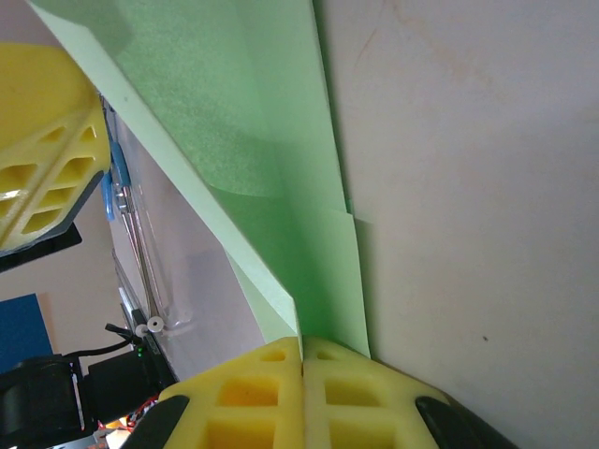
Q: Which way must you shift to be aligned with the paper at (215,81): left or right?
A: left
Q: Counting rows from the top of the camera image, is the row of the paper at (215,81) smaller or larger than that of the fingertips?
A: smaller
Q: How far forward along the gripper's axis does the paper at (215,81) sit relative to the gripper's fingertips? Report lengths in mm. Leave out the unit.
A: 21
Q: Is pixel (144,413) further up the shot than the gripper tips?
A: no
